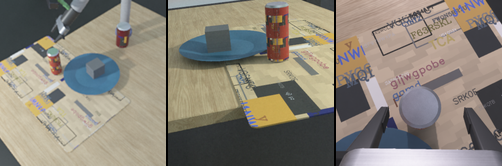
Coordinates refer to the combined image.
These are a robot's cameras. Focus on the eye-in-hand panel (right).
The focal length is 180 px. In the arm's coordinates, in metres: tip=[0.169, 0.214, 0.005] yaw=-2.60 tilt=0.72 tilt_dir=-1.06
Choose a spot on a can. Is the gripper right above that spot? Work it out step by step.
Can: at (420, 107)
Where the gripper would land if lowered vertically: (424, 117)
Error right in the picture ≈ -0.005 m
Error up in the picture ≈ 0.013 m
Picture right, in the arm's axes = (cos(yaw), sin(yaw)) = (cos(-2.60), sin(-2.60)) = (-0.857, -0.516)
Picture up, in the arm's axes = (-sin(yaw), cos(yaw)) = (0.516, -0.857)
Move = error right · picture right + error up · picture up = -0.005 · (-0.857, -0.516) + 0.013 · (0.516, -0.857) = (0.011, -0.009) m
Target = tip + move = (0.169, 0.214) + (0.011, -0.009) = (0.180, 0.205) m
Length of the move = √(0.011² + (-0.009)²) = 0.014 m
Lined up (within 0.02 m)? 0.014 < 0.02, so yes
